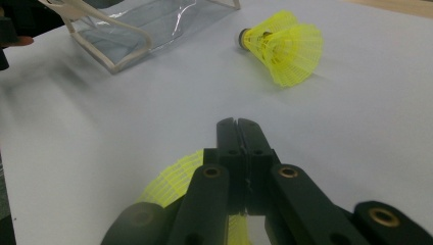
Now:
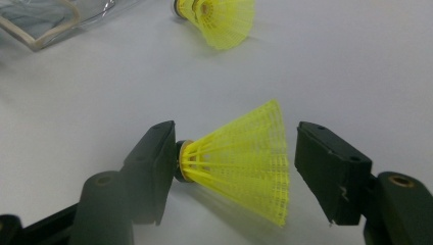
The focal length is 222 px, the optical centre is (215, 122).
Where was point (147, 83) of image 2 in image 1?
[213, 115]
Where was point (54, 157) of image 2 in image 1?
[133, 180]
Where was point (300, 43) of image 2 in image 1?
[368, 85]
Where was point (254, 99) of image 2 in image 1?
[321, 143]
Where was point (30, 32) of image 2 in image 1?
[109, 56]
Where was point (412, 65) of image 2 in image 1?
out of view
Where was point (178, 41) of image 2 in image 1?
[241, 73]
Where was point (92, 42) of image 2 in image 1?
[161, 68]
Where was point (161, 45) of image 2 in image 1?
[225, 76]
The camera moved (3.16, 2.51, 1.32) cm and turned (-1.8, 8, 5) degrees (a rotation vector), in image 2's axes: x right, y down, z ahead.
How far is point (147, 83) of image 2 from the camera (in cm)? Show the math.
Match in image 1: (213, 115)
Lens distortion: small
Corrected for the turn = (213, 115) rotated by (1.8, -8, -5) degrees = (181, 109)
Shift in x = 181 - 147 = 34 px
Pixels from centre = 181 - 215 = -34 px
Depth = (focal length * move right - pixels from centre * move ahead) / shift = (222 * 3.16 - (-34) * 1.32) / 34 = (701.52 - (-44.88)) / 34 = 746.4 / 34 = 22.0 cm
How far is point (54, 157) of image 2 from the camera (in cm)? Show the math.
Match in image 1: (133, 180)
Lens distortion: small
Corrected for the turn = (133, 180) rotated by (1.8, -8, -5) degrees = (102, 185)
Shift in x = 102 - 54 = 48 px
Pixels from centre = 102 - 215 = -113 px
Depth = (focal length * move right - pixels from centre * move ahead) / shift = (222 * 3.16 - (-113) * 1.32) / 48 = (701.52 - (-149.16)) / 48 = 850.68 / 48 = 17.7 cm
